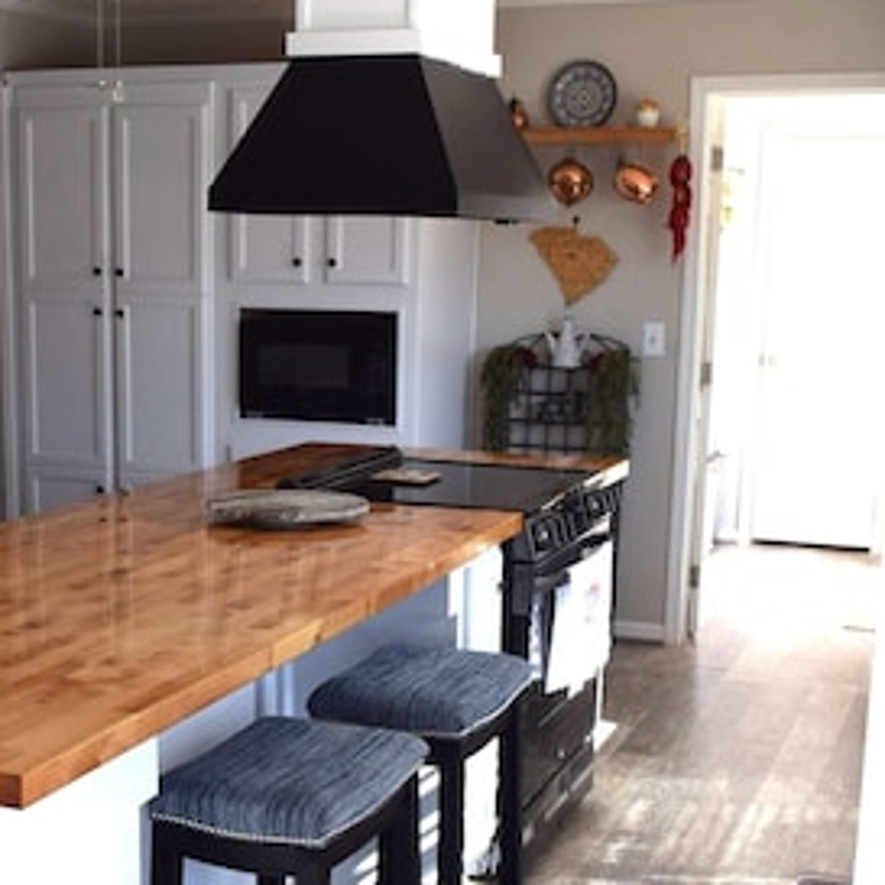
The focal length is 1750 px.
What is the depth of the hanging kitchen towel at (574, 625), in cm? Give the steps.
Edge pixels: (593, 548), (574, 690)
Real size ≈ 37.2 cm
Size in pixels = √((593 − 574)² + (690 − 548)²) = 143 px
Distance from the camera = focal length × real size / size in pixels = 1750 × 37.2 / 143 = 455.2 cm
